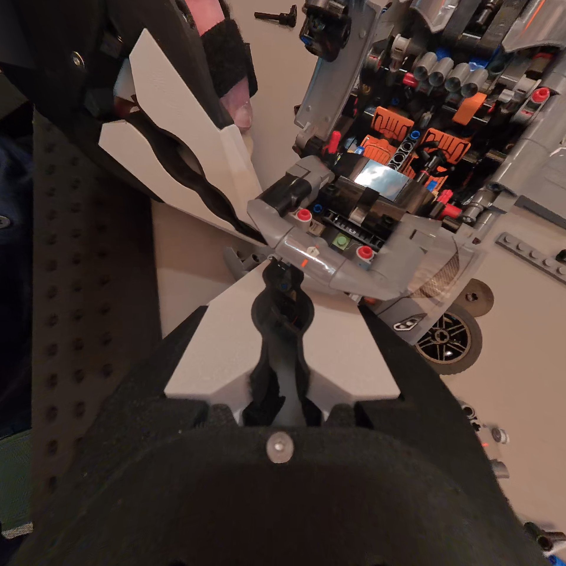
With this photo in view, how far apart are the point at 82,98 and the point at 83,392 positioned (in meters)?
0.173

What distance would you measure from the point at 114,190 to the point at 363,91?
19.2 centimetres

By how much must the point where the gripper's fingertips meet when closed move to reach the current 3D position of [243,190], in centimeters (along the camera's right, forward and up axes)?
(-2.1, -2.8, 3.4)

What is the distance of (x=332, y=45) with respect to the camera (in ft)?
0.334

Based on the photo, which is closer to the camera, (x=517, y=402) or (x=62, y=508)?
(x=62, y=508)

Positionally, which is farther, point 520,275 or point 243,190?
point 520,275

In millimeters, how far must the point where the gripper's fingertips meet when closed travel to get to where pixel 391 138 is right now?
101

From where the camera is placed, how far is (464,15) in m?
0.105

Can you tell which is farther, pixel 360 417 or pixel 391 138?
pixel 391 138

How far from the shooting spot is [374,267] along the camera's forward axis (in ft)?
0.297

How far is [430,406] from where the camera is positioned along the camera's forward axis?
0.061 metres

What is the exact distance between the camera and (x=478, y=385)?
0.463ft

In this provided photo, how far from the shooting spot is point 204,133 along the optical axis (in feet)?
0.358

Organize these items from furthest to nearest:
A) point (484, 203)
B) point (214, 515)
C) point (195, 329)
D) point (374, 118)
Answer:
point (374, 118) → point (484, 203) → point (195, 329) → point (214, 515)

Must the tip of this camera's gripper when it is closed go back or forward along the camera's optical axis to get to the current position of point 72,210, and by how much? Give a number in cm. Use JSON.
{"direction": "forward", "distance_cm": 3.7}

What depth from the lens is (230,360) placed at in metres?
0.072

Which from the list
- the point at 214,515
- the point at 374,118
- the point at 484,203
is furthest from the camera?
the point at 374,118

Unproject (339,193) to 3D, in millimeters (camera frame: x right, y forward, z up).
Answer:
(29, 123, 46)

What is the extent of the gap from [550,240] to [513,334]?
63 millimetres

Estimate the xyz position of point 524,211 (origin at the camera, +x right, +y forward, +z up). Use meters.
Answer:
(0.155, 0.152, 0.046)

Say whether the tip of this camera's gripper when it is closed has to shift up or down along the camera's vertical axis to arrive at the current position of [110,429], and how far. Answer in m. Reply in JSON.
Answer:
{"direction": "down", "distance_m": 0.049}

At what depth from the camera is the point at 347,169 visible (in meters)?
0.130

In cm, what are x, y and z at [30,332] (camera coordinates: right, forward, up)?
(-21.0, 19.8, -4.1)

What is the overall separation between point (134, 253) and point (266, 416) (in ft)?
0.500

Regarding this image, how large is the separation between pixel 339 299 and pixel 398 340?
27 millimetres

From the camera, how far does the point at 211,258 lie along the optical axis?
18.6 cm

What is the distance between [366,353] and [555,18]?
157 mm
